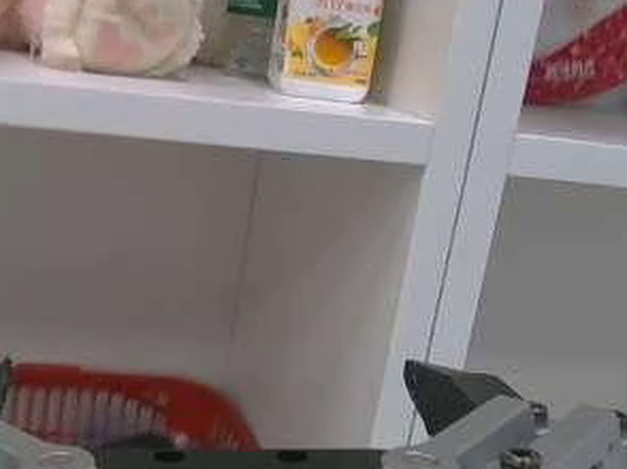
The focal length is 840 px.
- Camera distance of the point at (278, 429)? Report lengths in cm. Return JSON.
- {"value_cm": 50}
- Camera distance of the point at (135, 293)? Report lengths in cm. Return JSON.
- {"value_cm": 58}
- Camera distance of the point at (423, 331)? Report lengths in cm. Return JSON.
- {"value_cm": 38}
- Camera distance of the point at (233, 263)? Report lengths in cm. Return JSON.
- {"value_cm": 60}
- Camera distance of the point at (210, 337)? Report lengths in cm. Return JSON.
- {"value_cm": 61}
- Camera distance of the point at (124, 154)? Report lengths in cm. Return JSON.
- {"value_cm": 55}
